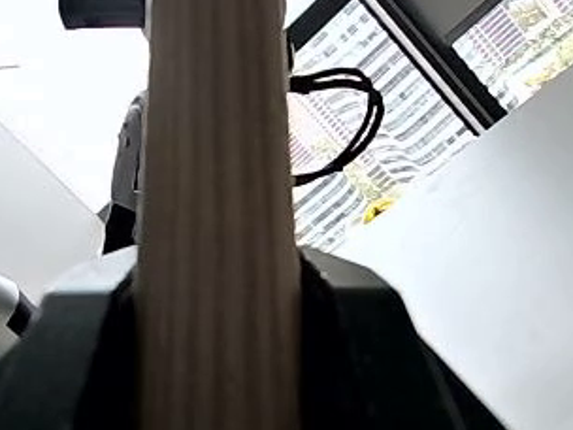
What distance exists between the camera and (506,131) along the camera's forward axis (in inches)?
21.15

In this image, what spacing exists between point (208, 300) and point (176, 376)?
0.011 meters

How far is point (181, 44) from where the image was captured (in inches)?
3.50

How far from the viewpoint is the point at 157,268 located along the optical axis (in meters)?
0.079

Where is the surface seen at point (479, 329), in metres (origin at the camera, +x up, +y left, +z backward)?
(-0.065, -0.108, -0.336)

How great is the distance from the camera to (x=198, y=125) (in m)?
0.085

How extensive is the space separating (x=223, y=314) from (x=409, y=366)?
25mm

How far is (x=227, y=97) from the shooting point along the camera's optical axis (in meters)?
0.087

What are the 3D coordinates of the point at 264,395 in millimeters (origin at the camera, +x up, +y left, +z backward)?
(-24, 3, -76)

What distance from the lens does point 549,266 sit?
13.31 inches

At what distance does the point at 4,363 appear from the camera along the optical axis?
66 mm

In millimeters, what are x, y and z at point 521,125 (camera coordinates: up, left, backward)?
(77, -200, -521)

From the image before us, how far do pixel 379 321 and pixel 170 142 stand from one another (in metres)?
0.039

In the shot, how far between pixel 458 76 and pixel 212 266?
149.9 centimetres

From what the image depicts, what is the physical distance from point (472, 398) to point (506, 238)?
1.138ft

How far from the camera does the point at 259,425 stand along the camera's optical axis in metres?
0.075

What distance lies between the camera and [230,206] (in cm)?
8.2
